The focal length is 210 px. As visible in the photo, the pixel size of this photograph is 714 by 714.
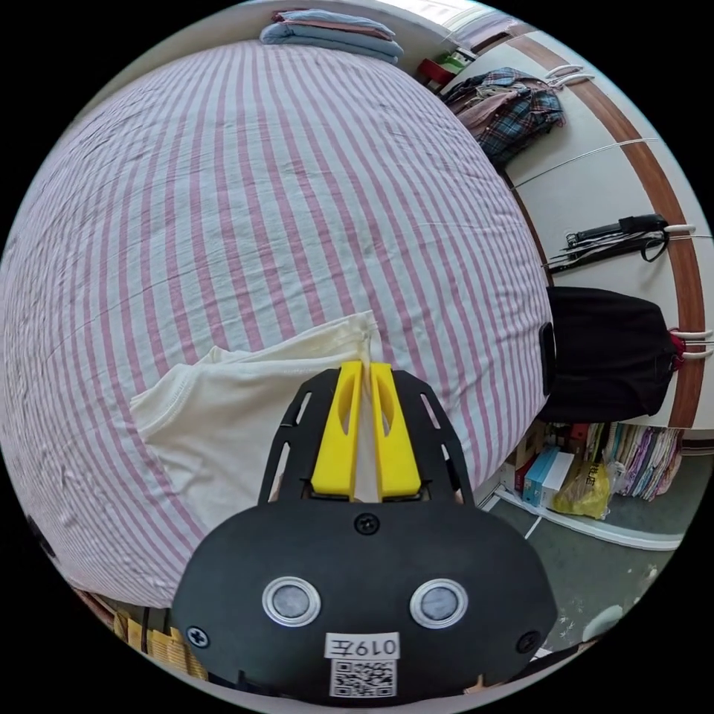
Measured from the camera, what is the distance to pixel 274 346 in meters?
0.347

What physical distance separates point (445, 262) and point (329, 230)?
1.063ft

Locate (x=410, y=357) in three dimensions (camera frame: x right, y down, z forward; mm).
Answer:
(119, -10, 479)

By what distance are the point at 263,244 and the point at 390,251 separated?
286 mm

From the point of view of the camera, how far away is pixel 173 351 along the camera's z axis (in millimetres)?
293

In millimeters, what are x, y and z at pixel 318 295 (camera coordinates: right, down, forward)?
(-82, -131, 399)

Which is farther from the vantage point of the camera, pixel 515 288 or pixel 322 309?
pixel 515 288

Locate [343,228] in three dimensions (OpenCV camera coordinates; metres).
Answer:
(-0.036, -0.297, 0.413)

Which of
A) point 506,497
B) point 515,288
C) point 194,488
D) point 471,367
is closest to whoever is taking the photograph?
point 194,488

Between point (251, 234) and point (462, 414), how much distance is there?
691mm

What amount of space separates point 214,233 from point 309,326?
0.928 feet

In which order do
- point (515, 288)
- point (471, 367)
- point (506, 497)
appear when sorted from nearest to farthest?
point (471, 367), point (515, 288), point (506, 497)

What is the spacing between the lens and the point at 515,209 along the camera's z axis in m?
0.698

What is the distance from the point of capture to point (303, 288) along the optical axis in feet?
1.271

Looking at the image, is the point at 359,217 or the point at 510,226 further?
the point at 510,226

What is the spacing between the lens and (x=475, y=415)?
0.574m

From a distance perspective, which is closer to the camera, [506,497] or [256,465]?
[256,465]

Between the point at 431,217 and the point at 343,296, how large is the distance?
1.243 feet

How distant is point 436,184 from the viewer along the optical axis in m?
0.517

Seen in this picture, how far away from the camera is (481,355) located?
1.873 ft

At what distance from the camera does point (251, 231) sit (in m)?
0.342

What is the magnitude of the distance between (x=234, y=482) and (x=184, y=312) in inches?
13.23

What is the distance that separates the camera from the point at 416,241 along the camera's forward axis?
0.481 metres
